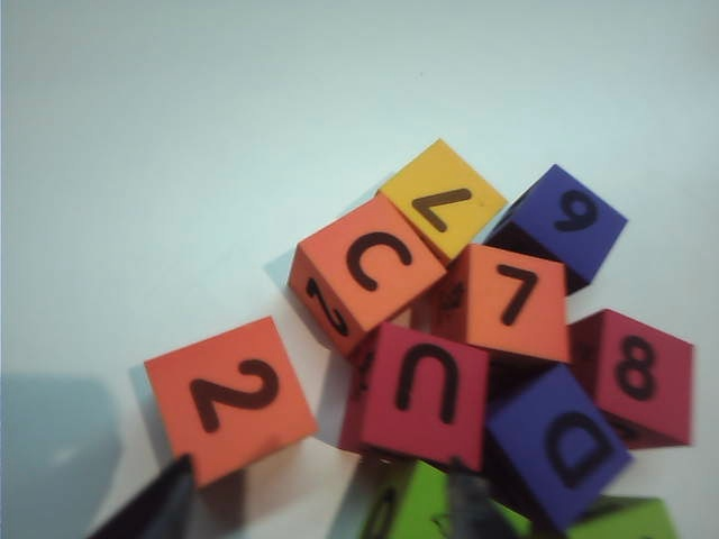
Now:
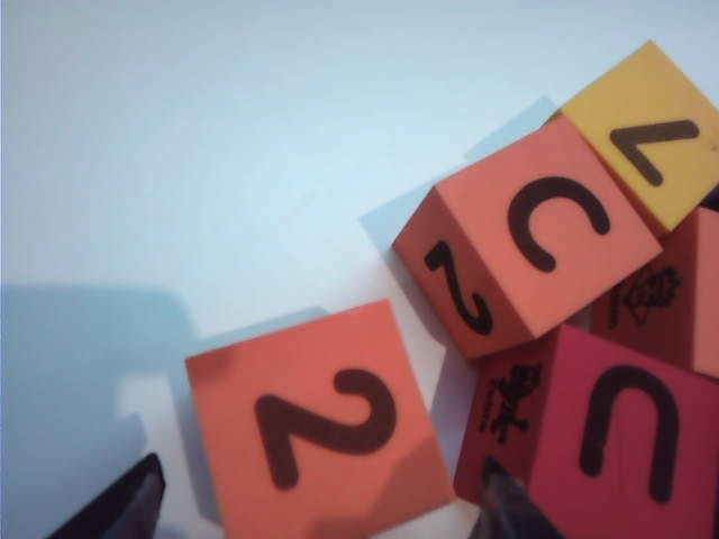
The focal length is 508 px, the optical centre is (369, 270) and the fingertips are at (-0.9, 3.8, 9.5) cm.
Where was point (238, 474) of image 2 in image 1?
[182, 425]
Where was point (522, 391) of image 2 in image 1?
[367, 367]
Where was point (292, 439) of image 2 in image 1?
[214, 403]
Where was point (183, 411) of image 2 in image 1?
[143, 399]
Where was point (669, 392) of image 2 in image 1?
[451, 357]
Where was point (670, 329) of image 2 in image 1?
[460, 321]
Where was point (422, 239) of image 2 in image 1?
[301, 278]
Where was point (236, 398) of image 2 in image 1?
[177, 382]
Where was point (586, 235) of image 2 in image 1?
[397, 266]
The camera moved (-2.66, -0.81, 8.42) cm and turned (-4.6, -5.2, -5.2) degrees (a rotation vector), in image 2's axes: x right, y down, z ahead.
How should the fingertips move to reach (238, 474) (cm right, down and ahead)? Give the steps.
In image 1: (182, 425)
Lens distortion: small
Without the rotation = (182, 425) rotated by (4.6, 5.2, 5.2) degrees = (225, 363)
Disparity in y = 363 - 474 = -111 px
Pixels from centre = 363 - 270 = 93 px
Depth = (focal length · move down - pixels from centre · move ahead) / disparity = (508 · (-0.81) - 93 · 8.42) / (-111) = (-411.48 - 783.06) / (-111) = -1194.54 / (-111) = 10.8 cm
Right of the camera = (x - centre x) · depth / focal length = (238 - 369) · 10.8 / 508 = -2.8 cm
Down from the camera = (y - centre y) · depth / focal length = (474 - 270) · 10.8 / 508 = 4.3 cm
From the fingertips = (right, down, depth) - fingertips = (-2.8, 4.3, 10.8) - (-0.9, 3.8, 9.5) = (-1.9, 0.5, 1.3) cm
Is that point where the fingertips would close? maybe
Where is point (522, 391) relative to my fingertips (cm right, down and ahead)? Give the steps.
In image 1: (367, 367)
Lens distortion: small
Without the rotation = (367, 367) rotated by (4.6, 5.2, 5.2) degrees = (406, 327)
Disparity in x = 406 - 522 = -116 px
Pixels from centre = 406 - 369 = 37 px
Depth = (focal length · move right - pixels from centre · move ahead) / disparity = (508 · (-2.66) - 37 · 8.42) / (-116) = (-1351.28 - 311.54) / (-116) = -1662.82 / (-116) = 14.3 cm
Right of the camera = (x - centre x) · depth / focal length = (522 - 369) · 14.3 / 508 = 4.3 cm
Down from the camera = (y - centre y) · depth / focal length = (391 - 270) · 14.3 / 508 = 3.4 cm
From the fingertips = (right, down, depth) - fingertips = (4.3, 3.4, 14.3) - (-0.9, 3.8, 9.5) = (5.2, -0.4, 4.8) cm
Is that point where the fingertips would close? no
